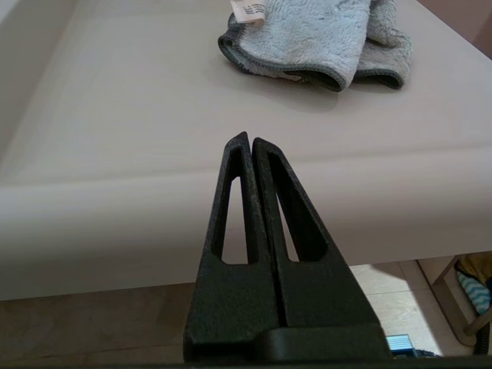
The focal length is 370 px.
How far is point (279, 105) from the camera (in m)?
0.27
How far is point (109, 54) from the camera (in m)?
0.32
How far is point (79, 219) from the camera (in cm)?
20.1
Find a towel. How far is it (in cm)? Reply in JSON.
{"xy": [327, 41], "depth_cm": 26.0}
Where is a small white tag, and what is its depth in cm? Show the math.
Location: (250, 7)
Endpoints: (233, 12), (264, 12)
Size in pixels = 264 - 233 = 31 px
Real size ≈ 2.3 cm
Distance = focal length · real size / size in pixels = 370 · 2.3 / 31 = 27.5 cm
